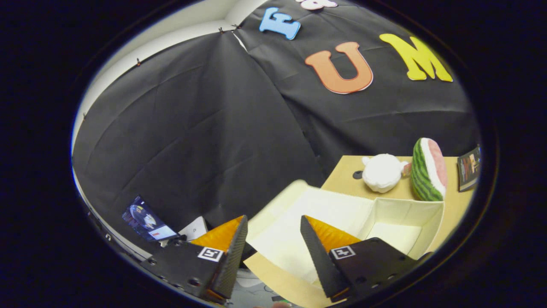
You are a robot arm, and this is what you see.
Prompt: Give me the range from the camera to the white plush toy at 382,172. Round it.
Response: It's roughly 14 in from the lens.

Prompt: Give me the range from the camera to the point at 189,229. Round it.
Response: It's roughly 26 in from the lens.

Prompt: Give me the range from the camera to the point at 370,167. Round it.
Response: It's roughly 17 in from the lens.

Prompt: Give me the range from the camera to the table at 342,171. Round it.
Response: It's roughly 26 in from the lens.

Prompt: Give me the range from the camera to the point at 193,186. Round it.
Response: It's roughly 29 in from the lens.

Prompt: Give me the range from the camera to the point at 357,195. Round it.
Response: It's roughly 18 in from the lens.

